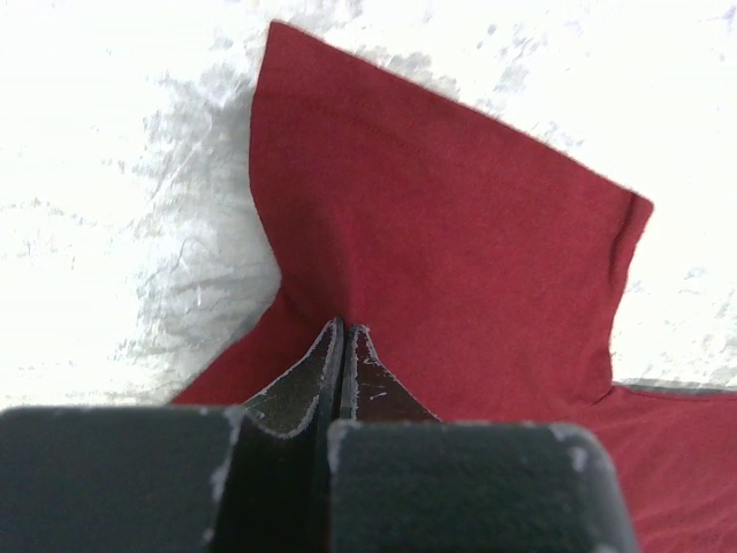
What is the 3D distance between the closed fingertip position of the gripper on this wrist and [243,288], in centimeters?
4.3

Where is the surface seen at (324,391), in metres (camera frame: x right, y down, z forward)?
(-0.008, 0.022, 0.088)

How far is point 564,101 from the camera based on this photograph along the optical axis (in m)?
0.183

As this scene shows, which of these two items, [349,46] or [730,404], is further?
[730,404]

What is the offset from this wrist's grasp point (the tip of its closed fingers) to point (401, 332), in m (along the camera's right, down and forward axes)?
(0.020, 0.004, 0.032)

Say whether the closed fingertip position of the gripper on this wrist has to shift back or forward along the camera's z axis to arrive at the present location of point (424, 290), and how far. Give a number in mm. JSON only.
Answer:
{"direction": "forward", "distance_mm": 32}

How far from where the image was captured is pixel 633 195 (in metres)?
0.208

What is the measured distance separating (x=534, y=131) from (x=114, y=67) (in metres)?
0.151

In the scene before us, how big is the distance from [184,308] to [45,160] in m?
0.060

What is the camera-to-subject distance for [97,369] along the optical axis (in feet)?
0.501

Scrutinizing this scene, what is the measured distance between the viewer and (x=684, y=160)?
0.706 ft

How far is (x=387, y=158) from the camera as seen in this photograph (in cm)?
16.1

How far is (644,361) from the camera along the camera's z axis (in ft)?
0.817

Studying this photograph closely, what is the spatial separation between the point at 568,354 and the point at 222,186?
17.5cm

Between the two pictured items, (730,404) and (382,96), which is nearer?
(382,96)

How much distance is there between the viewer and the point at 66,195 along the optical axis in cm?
13.5

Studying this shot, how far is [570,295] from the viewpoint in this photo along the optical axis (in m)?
0.210

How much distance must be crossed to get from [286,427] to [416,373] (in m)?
0.128

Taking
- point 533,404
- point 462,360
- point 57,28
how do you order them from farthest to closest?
point 533,404
point 462,360
point 57,28

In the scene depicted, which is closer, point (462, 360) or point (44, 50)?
point (44, 50)

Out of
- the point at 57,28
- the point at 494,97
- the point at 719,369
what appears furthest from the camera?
the point at 719,369

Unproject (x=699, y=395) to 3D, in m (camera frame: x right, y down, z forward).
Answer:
(0.202, 0.071, 0.271)

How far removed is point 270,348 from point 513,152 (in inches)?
4.75

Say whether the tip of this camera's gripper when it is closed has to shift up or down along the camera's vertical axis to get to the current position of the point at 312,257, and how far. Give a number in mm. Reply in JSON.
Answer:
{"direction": "up", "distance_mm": 25}

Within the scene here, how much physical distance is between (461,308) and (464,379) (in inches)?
1.33

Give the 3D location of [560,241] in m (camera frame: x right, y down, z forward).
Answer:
(0.086, -0.017, 0.200)

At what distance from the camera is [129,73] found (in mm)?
131
